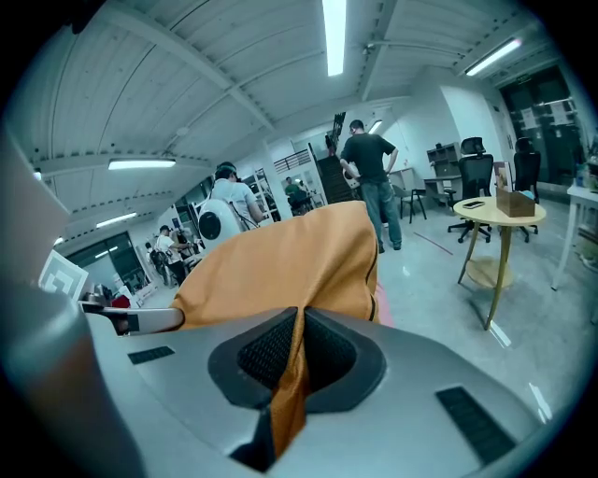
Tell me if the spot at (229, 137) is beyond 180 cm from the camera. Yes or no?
yes

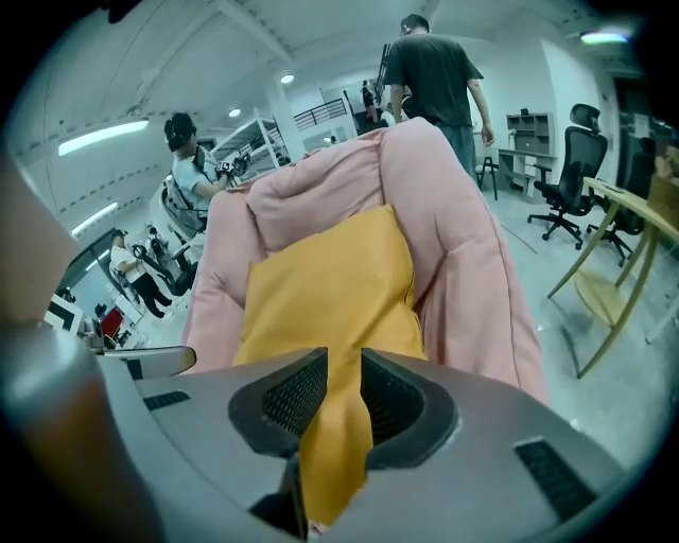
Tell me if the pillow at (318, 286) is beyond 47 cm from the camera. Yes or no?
no

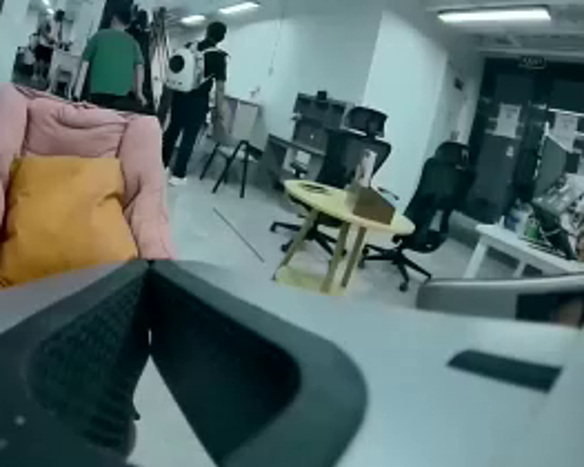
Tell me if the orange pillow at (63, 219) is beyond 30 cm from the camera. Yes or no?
yes

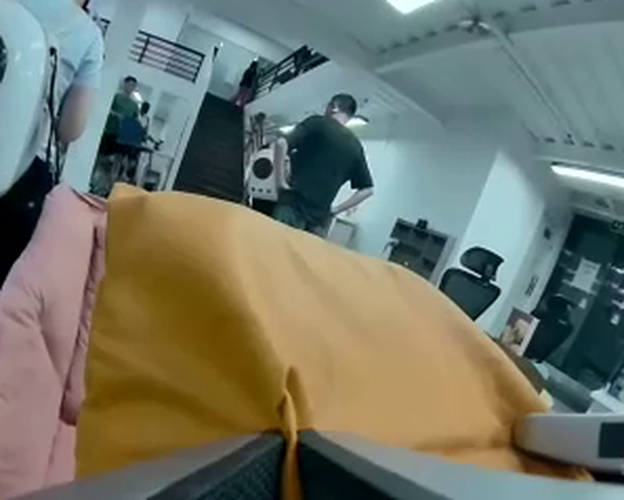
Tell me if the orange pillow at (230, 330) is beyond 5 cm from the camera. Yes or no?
yes

